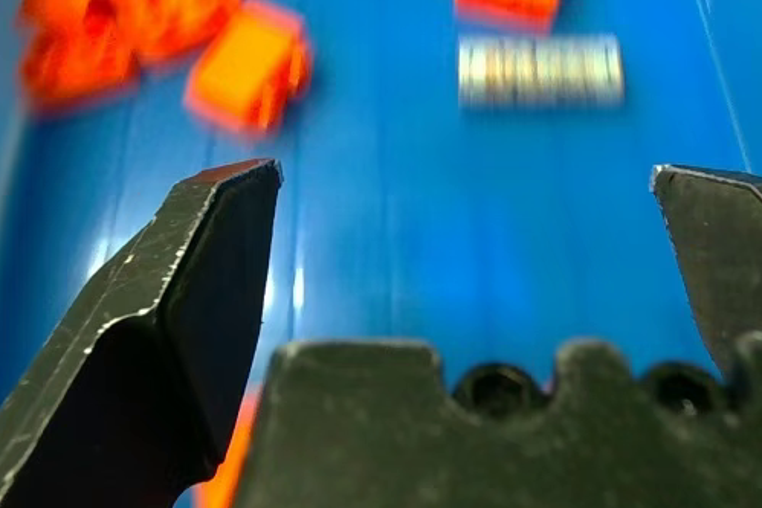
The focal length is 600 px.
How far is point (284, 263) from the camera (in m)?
0.154
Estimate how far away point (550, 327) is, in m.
0.147
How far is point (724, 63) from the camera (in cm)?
17.8
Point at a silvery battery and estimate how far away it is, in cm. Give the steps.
Position in the image: (574, 70)
Edges: (458, 70), (622, 70)
Span in pixels = 622 - 458 = 164 px
Physical span ≈ 4.6 cm
Depth = focal length × physical span / span in pixels = 600 × 4.6 / 164 = 16.8 cm
